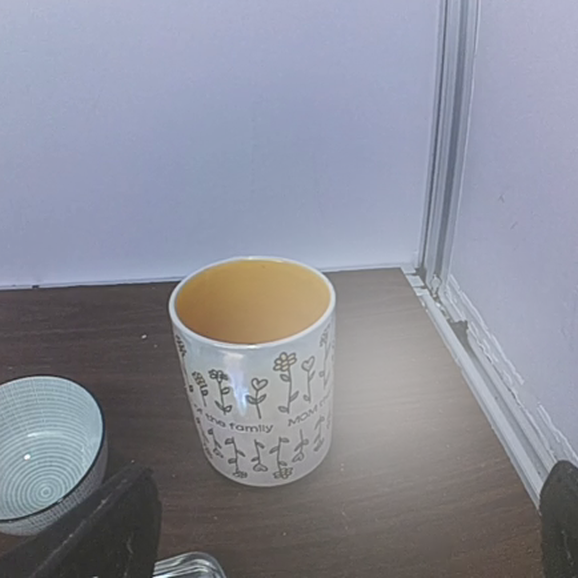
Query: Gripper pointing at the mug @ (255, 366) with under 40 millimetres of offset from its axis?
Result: no
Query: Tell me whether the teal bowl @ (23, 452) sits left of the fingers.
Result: yes
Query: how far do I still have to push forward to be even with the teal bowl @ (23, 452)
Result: 92 millimetres
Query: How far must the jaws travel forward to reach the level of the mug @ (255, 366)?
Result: 102 millimetres
